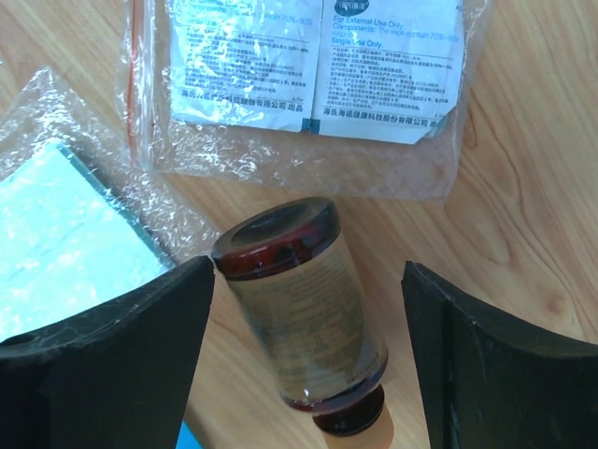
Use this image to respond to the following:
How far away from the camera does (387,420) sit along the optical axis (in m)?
0.154

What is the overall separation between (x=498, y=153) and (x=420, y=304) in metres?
0.073

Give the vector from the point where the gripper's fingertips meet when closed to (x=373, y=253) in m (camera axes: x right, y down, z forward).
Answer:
(0.028, -0.005, 0.014)

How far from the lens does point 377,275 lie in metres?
0.166

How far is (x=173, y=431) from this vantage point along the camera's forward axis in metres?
0.112

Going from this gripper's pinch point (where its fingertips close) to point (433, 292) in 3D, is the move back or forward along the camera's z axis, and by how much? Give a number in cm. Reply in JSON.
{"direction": "back", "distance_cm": 4.4}

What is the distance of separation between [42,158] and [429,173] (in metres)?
0.142

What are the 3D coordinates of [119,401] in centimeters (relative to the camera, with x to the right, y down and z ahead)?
(-3.6, 3.6, 8.3)

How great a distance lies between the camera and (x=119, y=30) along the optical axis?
0.468 feet

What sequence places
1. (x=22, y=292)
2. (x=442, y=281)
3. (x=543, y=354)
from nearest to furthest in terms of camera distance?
(x=543, y=354) → (x=442, y=281) → (x=22, y=292)

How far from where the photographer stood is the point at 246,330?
6.96 inches

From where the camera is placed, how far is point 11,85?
0.494ft

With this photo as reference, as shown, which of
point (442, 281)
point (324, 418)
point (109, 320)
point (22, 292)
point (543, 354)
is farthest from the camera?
point (22, 292)

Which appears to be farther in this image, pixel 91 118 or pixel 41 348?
pixel 91 118

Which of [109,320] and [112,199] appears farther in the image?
[112,199]

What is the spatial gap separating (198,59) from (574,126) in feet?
0.459

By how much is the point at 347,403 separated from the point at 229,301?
0.066 m

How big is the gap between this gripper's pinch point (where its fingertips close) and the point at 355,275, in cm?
2.1

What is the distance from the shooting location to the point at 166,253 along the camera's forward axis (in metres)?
0.165

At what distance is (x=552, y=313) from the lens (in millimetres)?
168

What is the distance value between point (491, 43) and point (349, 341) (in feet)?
0.379

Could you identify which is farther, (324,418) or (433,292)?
(324,418)

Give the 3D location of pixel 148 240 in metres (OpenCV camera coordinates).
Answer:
(-0.059, 0.006, 0.161)

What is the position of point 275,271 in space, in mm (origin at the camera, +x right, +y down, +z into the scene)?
(-7, 14, 120)

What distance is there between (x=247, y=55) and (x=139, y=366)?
0.330 feet

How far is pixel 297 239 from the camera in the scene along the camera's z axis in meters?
0.119

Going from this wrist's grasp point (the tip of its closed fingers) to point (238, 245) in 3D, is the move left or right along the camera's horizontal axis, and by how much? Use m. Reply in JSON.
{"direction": "left", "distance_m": 0.021}
